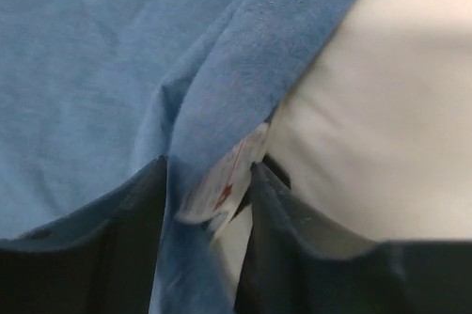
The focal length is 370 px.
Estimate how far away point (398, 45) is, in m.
0.137
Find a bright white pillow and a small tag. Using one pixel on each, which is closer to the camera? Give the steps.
Bright white pillow: pixel (399, 134), depth ≈ 13.9 cm
Small tag: pixel (215, 200), depth ≈ 16.4 cm
Depths: 13.9 < 16.4
Closer: bright white pillow
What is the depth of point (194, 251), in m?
0.164
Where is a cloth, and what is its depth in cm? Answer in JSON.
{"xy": [106, 34], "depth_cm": 21.1}
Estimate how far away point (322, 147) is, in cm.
14.8
